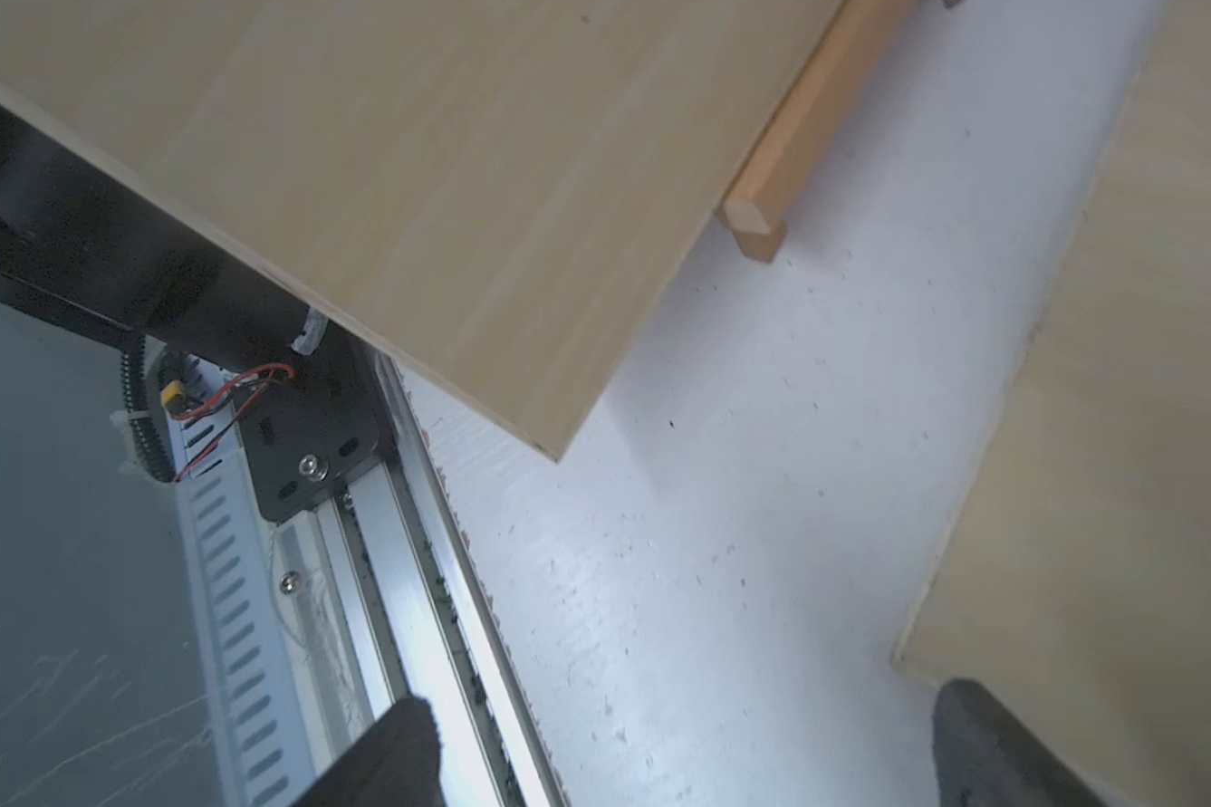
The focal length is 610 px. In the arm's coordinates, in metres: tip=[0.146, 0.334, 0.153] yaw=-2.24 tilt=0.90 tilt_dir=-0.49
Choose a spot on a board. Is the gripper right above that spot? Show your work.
Board: at (1203, 581)
Where the gripper would land: (729, 692)
Offset right in the picture ≈ 0.155 m
Offset up in the picture ≈ 0.032 m
Picture right, in the arm's axes = (cos(yaw), sin(yaw)) = (cos(-2.24), sin(-2.24)) = (-0.620, -0.784)
Picture up, in the arm's axes = (-sin(yaw), cos(yaw)) = (0.784, -0.620)
Move = offset right * picture right + offset up * picture up = 0.155 * (-0.620, -0.784) + 0.032 * (0.784, -0.620) = (-0.071, -0.141) m
New position = tip + move = (0.146, 0.334) + (-0.071, -0.141) = (0.075, 0.193) m
Length of the move = sqrt((-0.071)^2 + (-0.141)^2) = 0.158 m
Lined up (within 0.02 m)? 0.158 >= 0.02, so no
